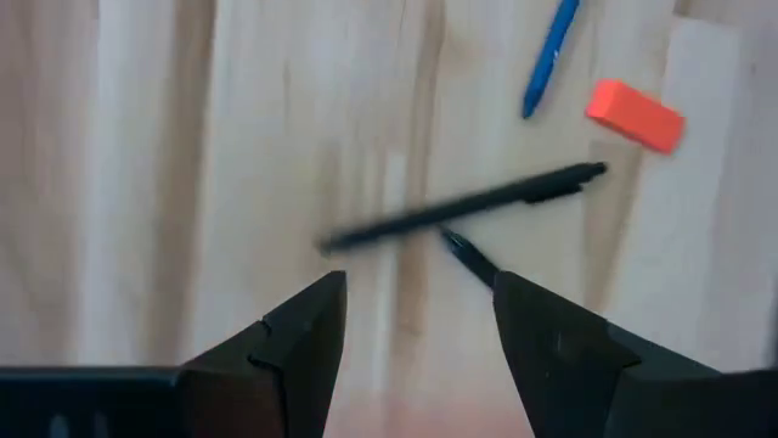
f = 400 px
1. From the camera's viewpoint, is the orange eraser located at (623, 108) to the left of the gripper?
No
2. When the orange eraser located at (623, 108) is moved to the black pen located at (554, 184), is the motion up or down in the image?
Down
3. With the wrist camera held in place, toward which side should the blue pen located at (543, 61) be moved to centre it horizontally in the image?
Left
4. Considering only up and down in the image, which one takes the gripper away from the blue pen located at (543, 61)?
Down
